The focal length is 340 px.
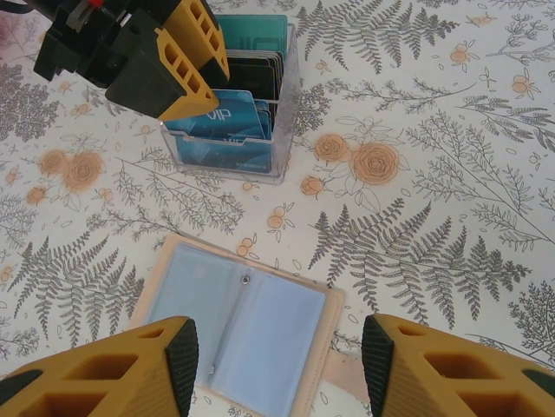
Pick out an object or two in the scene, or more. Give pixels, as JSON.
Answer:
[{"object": "clear plastic box", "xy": [288, 96]}]

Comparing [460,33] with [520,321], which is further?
[460,33]

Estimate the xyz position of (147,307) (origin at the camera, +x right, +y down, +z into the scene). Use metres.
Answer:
(-0.110, 0.084, 0.286)

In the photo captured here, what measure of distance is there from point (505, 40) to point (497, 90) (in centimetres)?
5.4

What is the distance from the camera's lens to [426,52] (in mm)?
317

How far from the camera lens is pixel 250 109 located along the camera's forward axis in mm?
266

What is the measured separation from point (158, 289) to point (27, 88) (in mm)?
317

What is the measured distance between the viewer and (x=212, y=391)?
10.26 inches

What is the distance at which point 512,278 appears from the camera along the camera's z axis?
0.804 ft

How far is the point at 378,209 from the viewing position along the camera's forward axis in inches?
11.02

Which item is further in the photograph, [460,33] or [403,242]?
[460,33]

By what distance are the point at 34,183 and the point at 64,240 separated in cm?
8.2

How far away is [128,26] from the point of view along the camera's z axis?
186 mm

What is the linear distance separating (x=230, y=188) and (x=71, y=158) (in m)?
0.186

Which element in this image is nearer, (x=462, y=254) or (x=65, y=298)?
(x=462, y=254)

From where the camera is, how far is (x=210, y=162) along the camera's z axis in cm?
30.9

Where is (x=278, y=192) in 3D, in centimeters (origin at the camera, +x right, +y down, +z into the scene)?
(0.0, -1.4, 30.2)

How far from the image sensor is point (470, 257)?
0.255m
